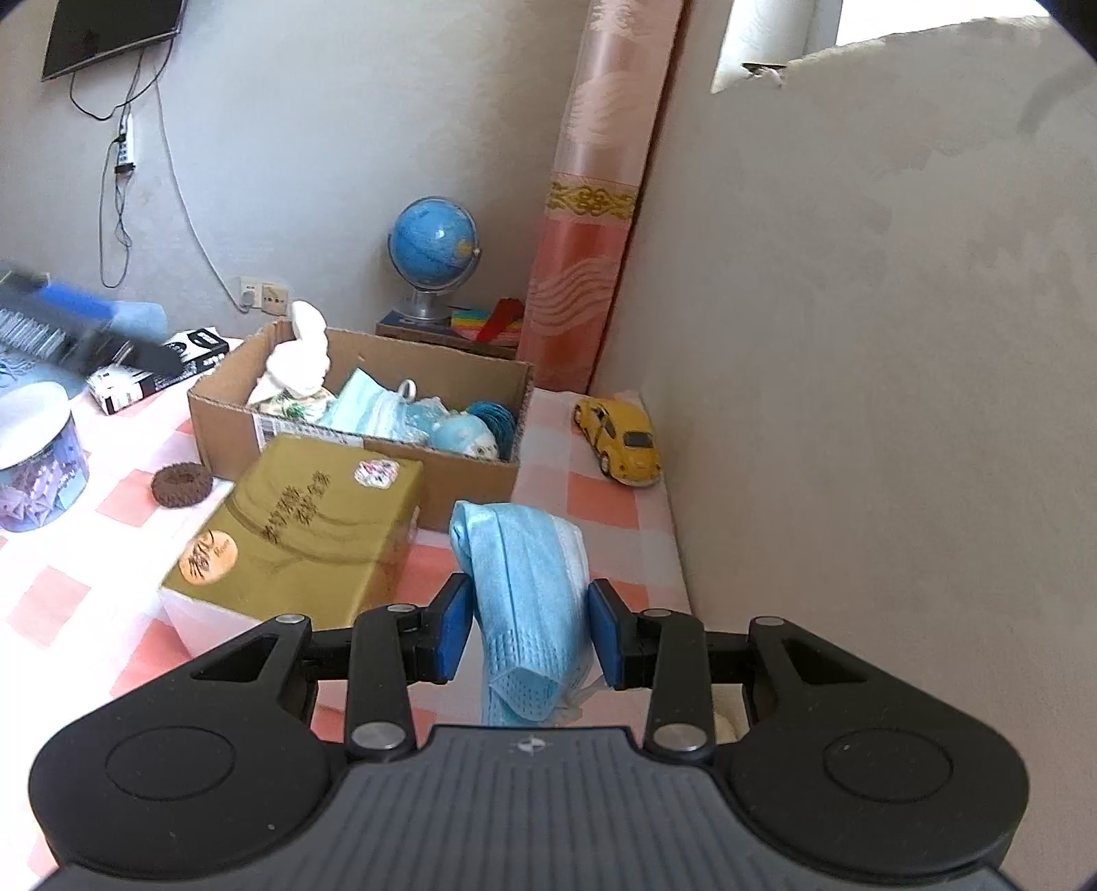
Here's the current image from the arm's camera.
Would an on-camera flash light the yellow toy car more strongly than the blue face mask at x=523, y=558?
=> no
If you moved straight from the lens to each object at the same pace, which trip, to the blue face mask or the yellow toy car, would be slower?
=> the yellow toy car
